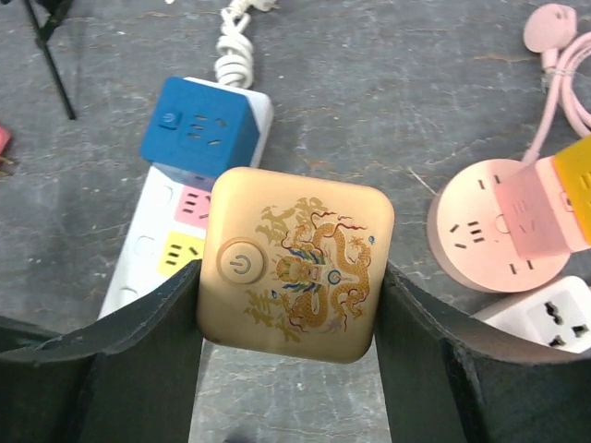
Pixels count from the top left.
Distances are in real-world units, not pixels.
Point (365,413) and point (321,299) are 8.9 inches apart.
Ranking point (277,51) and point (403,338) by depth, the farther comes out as point (277,51).
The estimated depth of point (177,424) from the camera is 4.2 inches.
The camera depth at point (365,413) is 11.9 inches.
